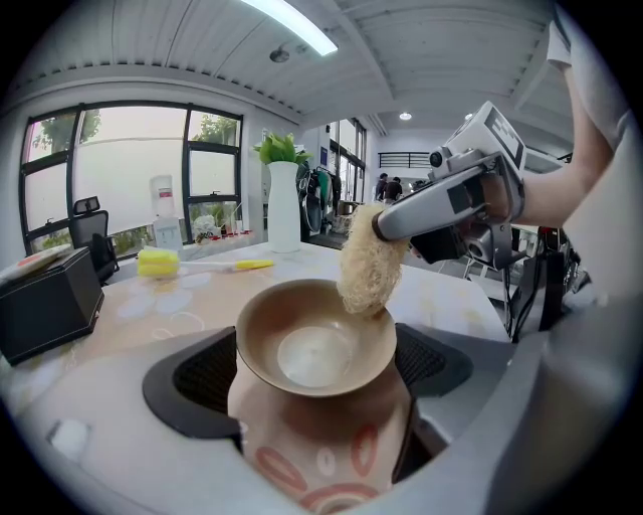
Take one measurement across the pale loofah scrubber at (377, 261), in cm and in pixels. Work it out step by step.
True span ≈ 5.5 cm
Opposite edges: (340, 250), (401, 268)
Span in pixels = √((401 − 340)² + (268 − 250)²) = 64 px
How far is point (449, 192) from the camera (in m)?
0.085
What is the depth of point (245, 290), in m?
0.220
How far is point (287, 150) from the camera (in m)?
0.321
